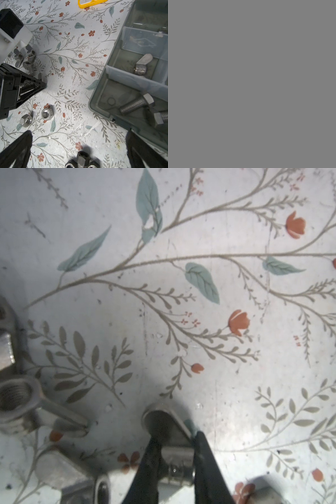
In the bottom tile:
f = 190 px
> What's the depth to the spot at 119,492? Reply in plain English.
Roughly 10.1 cm.
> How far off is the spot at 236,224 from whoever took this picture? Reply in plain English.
Roughly 9.0 cm.
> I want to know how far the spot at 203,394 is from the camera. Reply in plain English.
I'd say 9.8 cm.
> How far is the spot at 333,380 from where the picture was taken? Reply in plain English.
Somewhere near 10.4 cm.
